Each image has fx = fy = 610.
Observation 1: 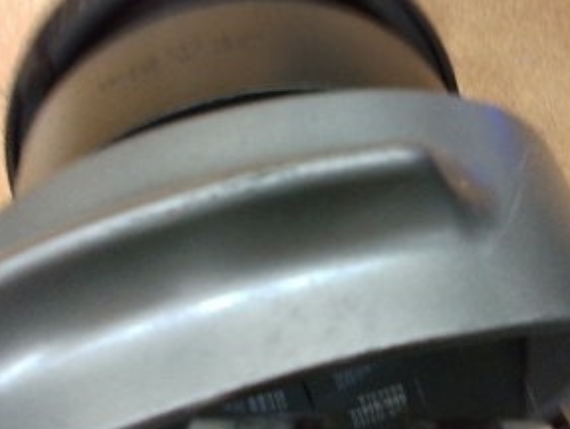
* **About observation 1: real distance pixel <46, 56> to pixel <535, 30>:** 0.39 m
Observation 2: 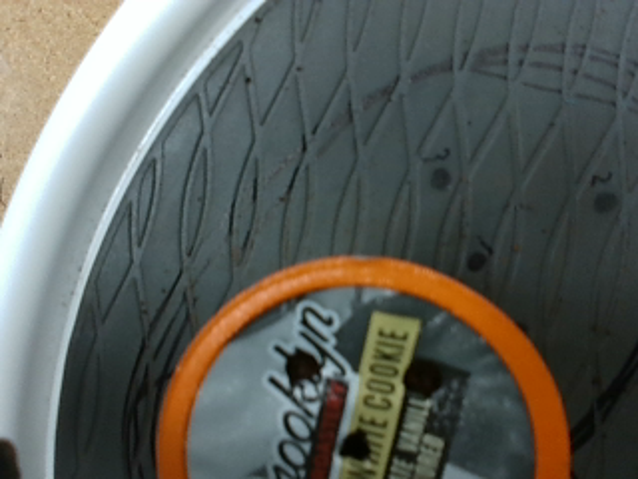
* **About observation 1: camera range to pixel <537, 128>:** 0.48 m
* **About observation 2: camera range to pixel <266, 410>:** 0.08 m
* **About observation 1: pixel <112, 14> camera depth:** 0.14 m
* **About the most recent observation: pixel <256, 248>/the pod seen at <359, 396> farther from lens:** pixel <256, 248>
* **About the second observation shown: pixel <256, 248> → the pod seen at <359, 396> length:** 0.05 m
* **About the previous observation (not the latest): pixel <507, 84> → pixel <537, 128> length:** 0.05 m
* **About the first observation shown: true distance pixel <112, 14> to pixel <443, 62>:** 0.08 m
